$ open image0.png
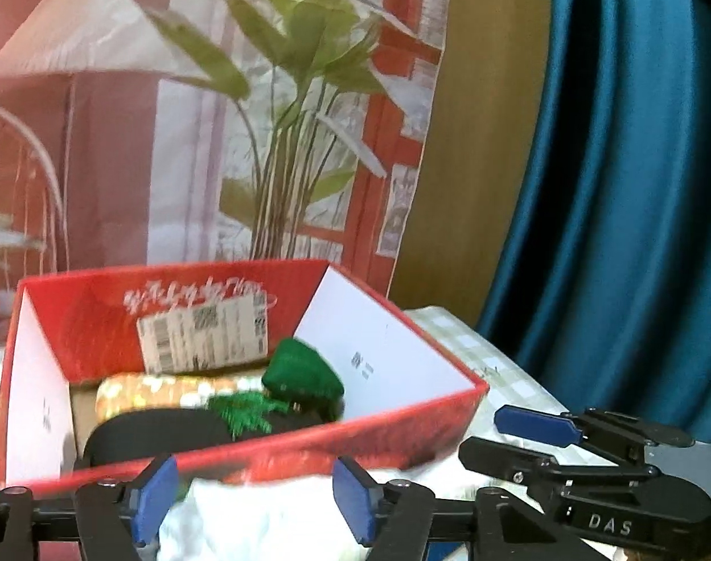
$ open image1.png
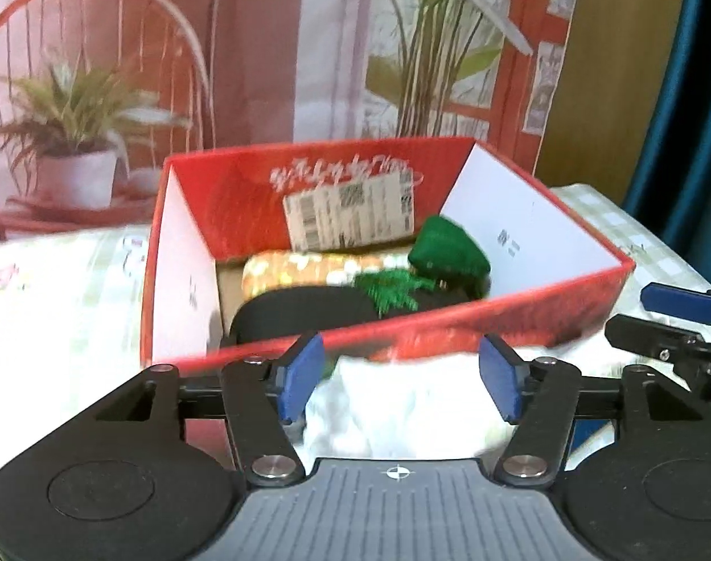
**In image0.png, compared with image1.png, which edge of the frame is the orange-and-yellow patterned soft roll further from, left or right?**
Right.

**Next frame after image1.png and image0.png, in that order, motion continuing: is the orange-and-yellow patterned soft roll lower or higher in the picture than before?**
Lower.

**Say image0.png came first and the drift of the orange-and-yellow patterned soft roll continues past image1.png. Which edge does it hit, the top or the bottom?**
The top.

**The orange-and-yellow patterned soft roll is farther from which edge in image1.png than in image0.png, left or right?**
Left.

